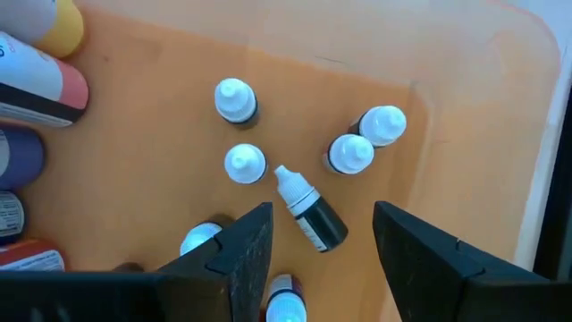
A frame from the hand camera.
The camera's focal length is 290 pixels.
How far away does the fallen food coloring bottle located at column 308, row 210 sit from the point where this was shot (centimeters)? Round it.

I'd estimate 14 centimeters.

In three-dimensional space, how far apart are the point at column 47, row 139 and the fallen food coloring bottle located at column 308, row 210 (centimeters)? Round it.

Just about 15 centimeters.

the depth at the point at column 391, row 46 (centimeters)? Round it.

I'd say 17 centimeters.

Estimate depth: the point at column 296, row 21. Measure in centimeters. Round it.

The depth is 16 centimeters.

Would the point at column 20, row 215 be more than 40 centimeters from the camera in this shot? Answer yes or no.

no

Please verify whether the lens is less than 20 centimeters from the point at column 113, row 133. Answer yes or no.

yes

